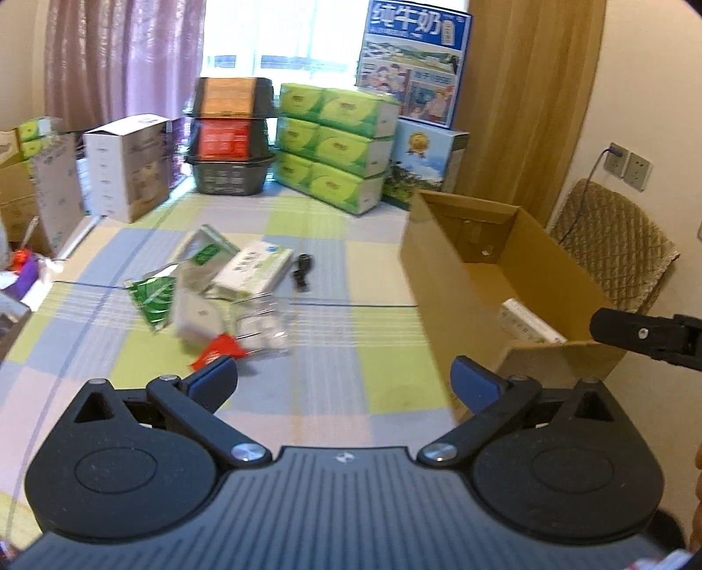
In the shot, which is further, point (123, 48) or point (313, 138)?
point (123, 48)

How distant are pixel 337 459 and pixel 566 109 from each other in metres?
1.114

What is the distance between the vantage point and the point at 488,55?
0.636 m

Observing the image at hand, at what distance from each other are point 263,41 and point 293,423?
181.0 centimetres

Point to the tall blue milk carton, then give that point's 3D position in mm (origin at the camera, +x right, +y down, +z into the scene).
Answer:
(415,62), at (151, -464, 577)

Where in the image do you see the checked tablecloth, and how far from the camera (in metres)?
[342,342], 0.405 metres

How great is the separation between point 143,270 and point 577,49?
1.238 meters

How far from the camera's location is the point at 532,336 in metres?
0.410

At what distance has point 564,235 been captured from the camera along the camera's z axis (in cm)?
82.6

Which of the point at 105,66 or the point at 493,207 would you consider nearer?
the point at 493,207

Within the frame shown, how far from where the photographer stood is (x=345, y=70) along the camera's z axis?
156.5 cm

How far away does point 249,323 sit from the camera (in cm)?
40.3

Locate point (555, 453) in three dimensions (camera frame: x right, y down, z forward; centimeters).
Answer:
(4.5, 3.7, 5.1)

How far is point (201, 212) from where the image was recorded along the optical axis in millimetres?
614

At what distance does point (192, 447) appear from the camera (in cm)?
5.7

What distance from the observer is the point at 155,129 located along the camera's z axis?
1.683 feet

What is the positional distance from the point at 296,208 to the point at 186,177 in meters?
0.326

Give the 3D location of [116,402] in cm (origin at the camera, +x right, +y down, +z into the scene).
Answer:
(-6.2, 3.3, 6.9)

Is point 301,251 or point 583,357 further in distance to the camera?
point 301,251
